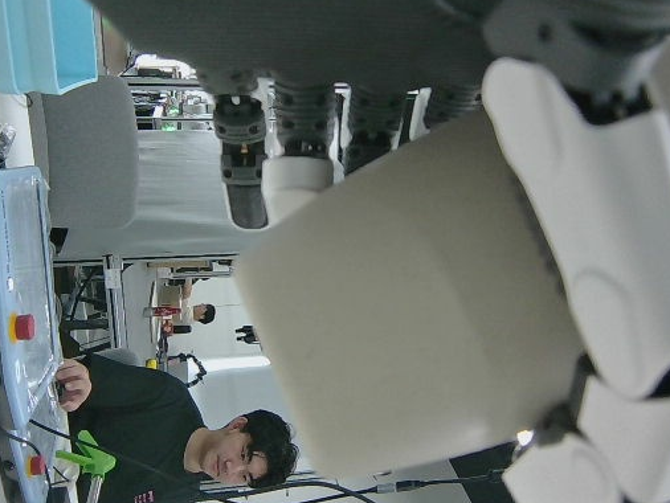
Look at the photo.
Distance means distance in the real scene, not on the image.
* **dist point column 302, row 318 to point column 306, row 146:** 4.8 cm
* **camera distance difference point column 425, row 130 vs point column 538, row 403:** 4.5 cm
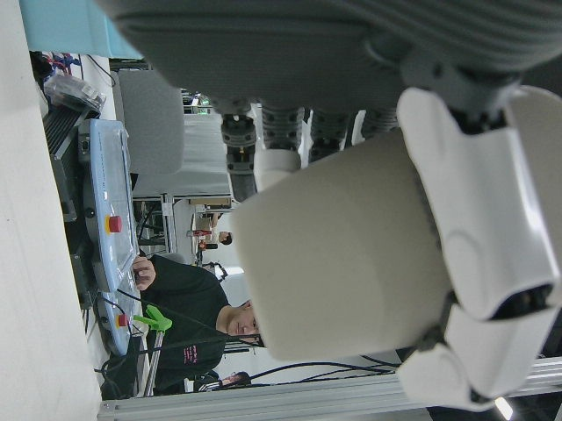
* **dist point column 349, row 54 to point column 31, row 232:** 47.2 cm
